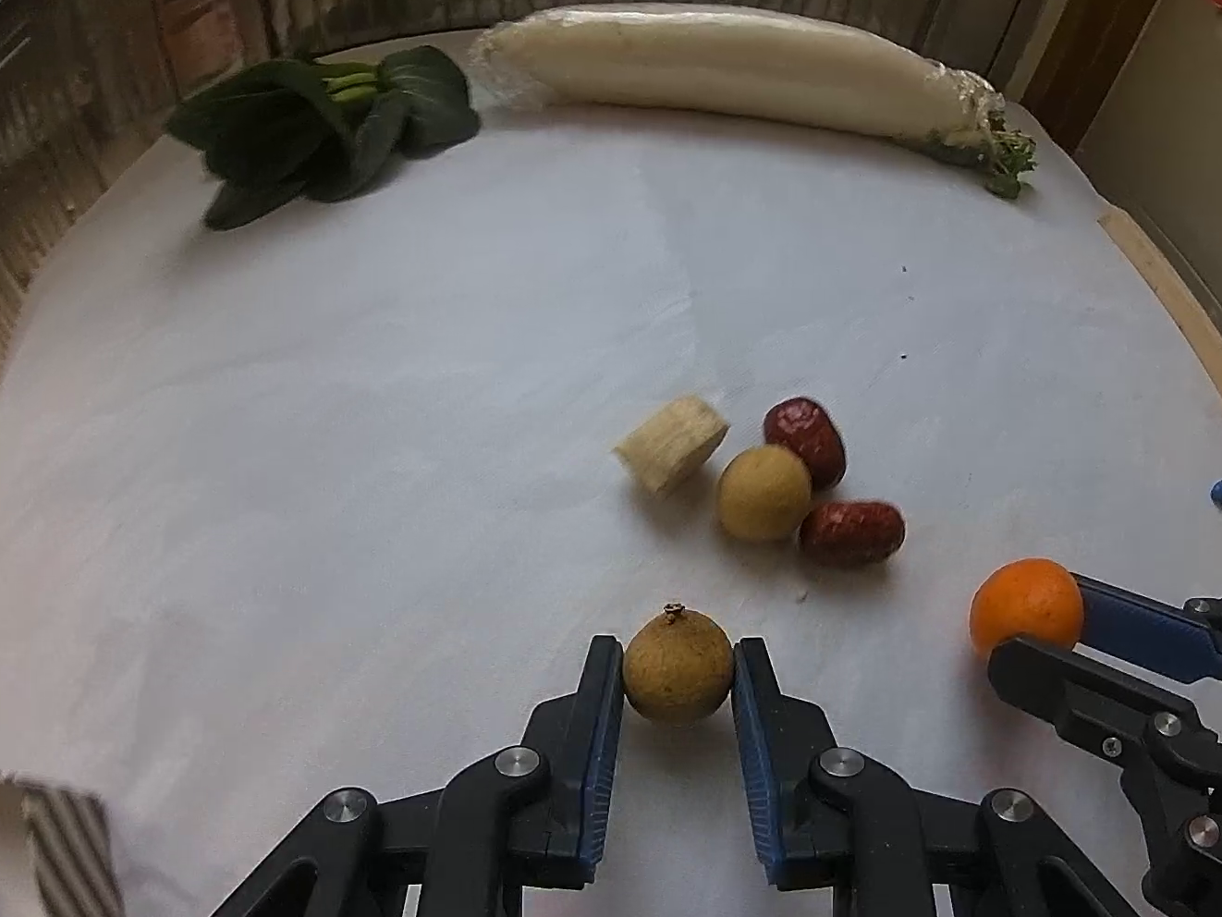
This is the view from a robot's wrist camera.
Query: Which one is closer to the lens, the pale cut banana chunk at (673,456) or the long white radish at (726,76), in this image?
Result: Closer: the pale cut banana chunk
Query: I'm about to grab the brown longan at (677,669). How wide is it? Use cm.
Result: The brown longan at (677,669): about 2.4 cm.
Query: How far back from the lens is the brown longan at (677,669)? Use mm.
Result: Close to 107 mm.
